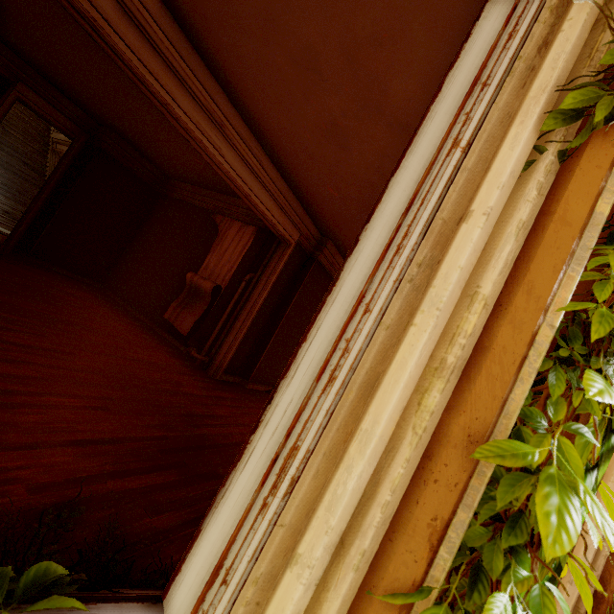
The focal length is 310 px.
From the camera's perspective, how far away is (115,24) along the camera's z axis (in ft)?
9.73

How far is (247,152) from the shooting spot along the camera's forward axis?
4.64 m

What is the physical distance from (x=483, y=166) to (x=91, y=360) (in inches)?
179

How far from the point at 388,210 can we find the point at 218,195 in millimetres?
7938

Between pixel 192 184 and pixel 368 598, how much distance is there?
9543 mm

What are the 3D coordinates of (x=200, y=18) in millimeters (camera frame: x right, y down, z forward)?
(-1085, -2925, 3115)

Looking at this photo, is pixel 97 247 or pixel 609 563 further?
pixel 97 247

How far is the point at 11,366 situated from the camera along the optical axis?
112 inches

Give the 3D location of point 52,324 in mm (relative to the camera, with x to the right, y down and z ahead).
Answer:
(-3597, 251, 4336)

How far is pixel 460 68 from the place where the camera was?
113cm

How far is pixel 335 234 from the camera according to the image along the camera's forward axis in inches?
263

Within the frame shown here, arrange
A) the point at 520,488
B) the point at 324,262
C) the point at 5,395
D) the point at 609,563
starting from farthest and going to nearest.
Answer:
the point at 324,262, the point at 5,395, the point at 609,563, the point at 520,488

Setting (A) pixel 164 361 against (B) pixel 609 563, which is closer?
(B) pixel 609 563

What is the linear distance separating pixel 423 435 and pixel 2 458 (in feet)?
8.12

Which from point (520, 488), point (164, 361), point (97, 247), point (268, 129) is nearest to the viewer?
point (520, 488)

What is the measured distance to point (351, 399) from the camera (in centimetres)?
87

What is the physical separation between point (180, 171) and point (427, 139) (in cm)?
847

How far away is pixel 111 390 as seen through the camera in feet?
11.1

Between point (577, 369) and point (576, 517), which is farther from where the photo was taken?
point (577, 369)

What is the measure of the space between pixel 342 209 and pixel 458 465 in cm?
510

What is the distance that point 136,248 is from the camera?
8.89m

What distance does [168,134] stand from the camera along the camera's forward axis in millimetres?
6258

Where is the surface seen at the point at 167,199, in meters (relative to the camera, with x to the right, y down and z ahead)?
(-4.13, -3.19, 9.08)
